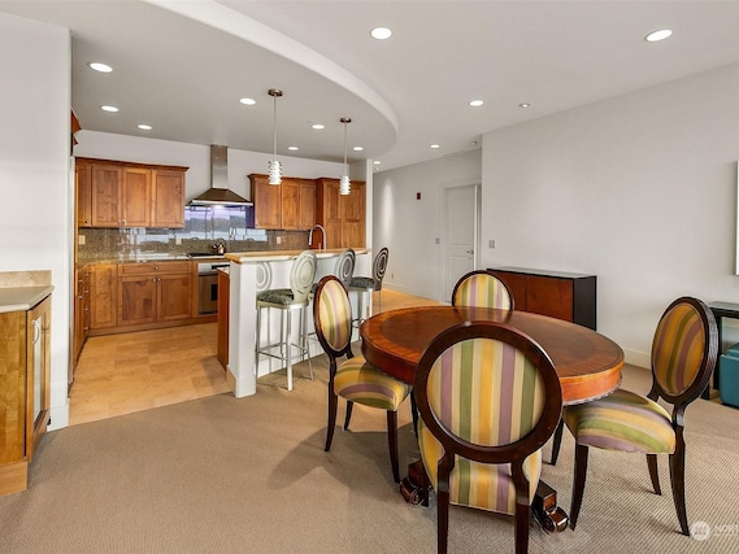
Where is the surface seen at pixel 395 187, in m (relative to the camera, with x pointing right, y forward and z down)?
(0.55, 8.61, -1.90)

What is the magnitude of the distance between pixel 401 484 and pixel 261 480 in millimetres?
720

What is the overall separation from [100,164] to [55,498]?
4362 millimetres

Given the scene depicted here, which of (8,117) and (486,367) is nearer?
(486,367)

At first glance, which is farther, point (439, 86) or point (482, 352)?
point (439, 86)

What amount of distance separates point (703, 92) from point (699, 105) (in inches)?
4.2

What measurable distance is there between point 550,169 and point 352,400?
12.7ft

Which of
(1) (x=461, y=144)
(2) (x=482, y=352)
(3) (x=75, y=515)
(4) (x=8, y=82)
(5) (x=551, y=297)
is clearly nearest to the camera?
(2) (x=482, y=352)

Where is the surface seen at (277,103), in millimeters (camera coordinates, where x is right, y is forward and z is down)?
(-888, 3913, -1675)

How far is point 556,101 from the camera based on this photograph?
4233 mm

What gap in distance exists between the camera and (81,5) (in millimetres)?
2313

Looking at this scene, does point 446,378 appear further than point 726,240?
No

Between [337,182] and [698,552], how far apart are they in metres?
6.00

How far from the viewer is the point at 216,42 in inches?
106

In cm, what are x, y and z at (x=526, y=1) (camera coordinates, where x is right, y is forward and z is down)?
(96, 247, -168)

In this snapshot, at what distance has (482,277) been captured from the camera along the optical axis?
2.95 metres

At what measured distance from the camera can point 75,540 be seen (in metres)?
1.67

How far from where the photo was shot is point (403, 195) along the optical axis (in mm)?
8372

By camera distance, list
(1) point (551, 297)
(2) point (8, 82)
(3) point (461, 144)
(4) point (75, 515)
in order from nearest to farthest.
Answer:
(4) point (75, 515), (2) point (8, 82), (1) point (551, 297), (3) point (461, 144)

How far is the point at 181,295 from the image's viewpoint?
5.44 meters

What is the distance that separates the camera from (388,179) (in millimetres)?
8811

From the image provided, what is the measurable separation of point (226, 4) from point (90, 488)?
9.31ft

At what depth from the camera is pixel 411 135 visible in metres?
5.68
